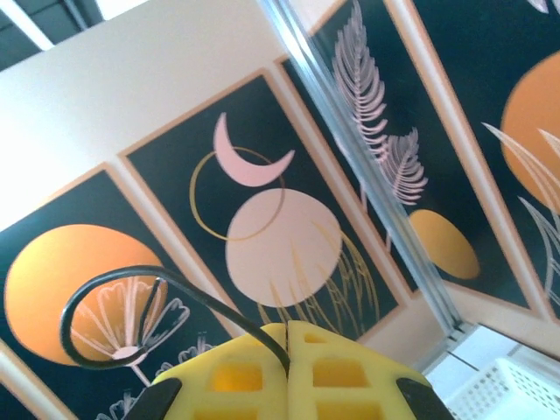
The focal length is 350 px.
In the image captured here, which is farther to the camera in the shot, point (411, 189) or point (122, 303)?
point (411, 189)

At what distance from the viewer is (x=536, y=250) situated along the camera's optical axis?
512 millimetres

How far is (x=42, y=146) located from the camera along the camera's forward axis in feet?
1.90

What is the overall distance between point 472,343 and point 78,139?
88.6 cm

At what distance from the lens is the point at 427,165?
1.994 ft

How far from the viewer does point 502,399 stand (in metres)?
0.61

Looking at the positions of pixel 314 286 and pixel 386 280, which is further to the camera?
pixel 386 280

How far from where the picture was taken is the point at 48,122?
1.896ft

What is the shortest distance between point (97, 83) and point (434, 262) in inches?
30.60

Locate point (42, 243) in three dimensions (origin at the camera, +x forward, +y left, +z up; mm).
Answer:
(592, 411, -52)

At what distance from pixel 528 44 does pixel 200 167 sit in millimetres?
521

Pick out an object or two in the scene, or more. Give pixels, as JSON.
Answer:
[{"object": "thin black cable", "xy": [111, 275]}]

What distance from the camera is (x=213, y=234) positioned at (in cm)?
68.3

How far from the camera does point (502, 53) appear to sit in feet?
1.25

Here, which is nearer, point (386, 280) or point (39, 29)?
point (386, 280)

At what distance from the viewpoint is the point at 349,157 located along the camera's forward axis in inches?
29.36

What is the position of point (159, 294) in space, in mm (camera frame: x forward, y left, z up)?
(660, 230, -155)

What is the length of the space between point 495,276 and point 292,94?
1.716ft
